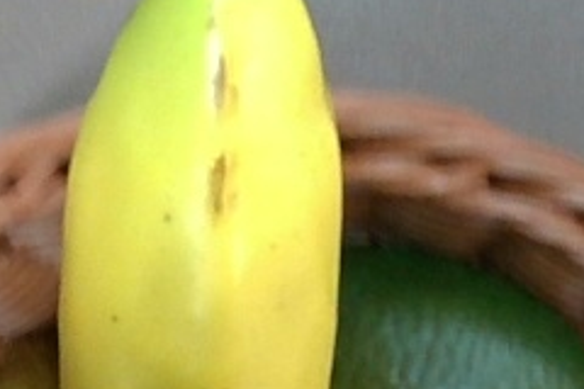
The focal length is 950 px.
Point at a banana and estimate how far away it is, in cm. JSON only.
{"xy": [200, 207], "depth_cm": 11.8}
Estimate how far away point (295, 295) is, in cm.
12.5
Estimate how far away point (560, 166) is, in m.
0.158
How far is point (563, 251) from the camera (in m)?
0.159
